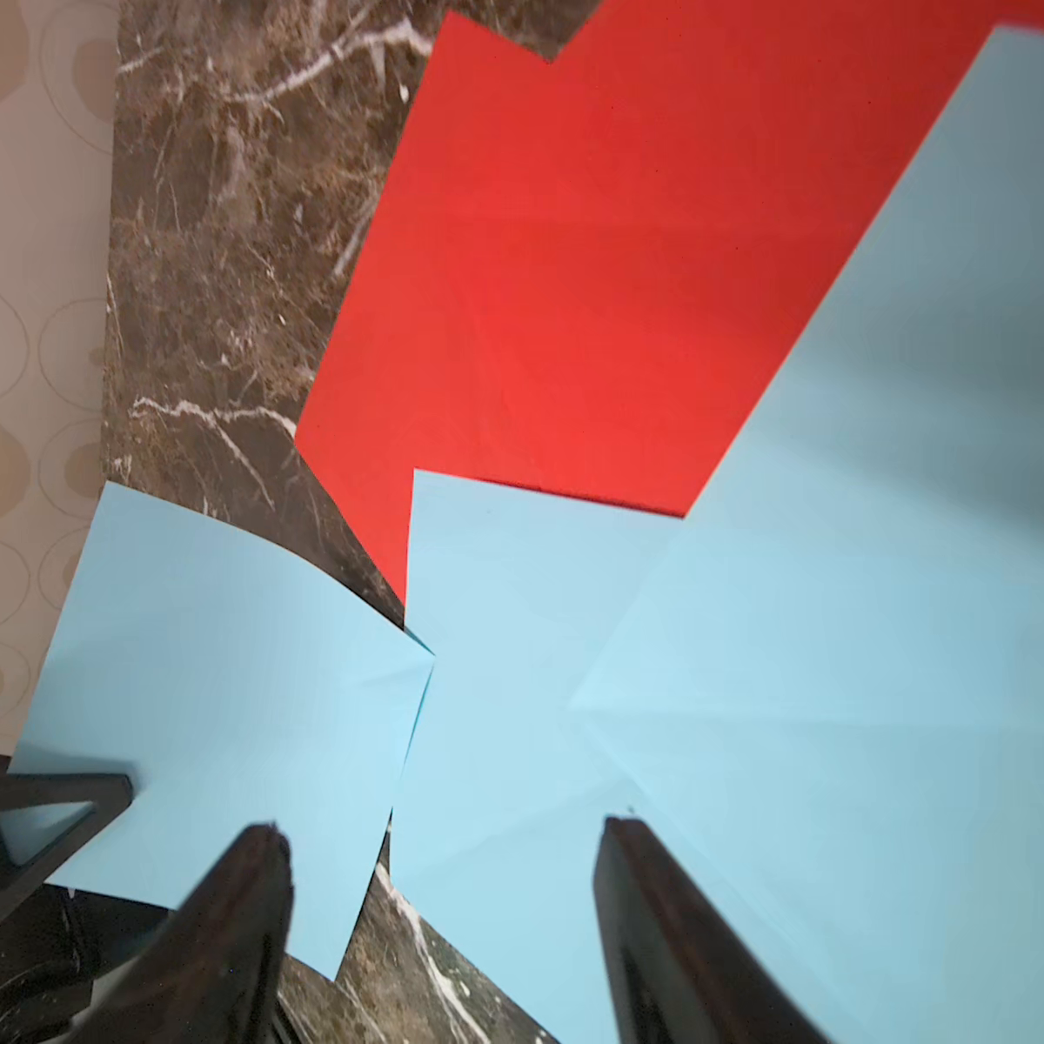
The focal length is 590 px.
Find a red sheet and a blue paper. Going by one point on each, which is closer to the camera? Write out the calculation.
Red sheet: at (628, 208), depth ≈ 17.8 cm
Blue paper: at (228, 683), depth ≈ 28.0 cm
Depths: 17.8 < 28.0
Closer to the camera: red sheet
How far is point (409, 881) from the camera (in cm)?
27.4
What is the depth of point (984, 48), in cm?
12.3
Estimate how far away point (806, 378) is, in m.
0.149
